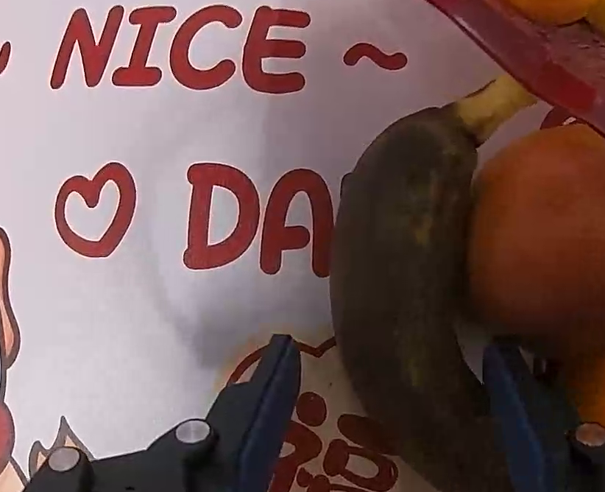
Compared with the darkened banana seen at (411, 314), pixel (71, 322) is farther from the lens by 3.0 centimeters.
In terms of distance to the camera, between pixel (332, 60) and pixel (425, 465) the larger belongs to pixel (332, 60).
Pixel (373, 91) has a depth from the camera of 14.1 centimeters.
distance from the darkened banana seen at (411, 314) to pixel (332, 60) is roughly 8.7 centimeters
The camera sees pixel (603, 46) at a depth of 13.0 centimeters.
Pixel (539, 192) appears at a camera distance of 9.4 centimeters.
